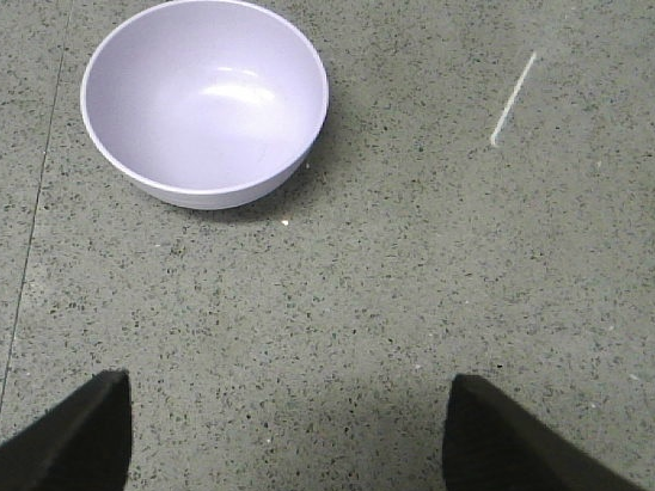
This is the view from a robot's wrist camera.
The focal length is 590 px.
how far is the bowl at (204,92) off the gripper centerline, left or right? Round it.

Just about 2 in to the left.

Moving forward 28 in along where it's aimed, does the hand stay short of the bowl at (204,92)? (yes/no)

No.

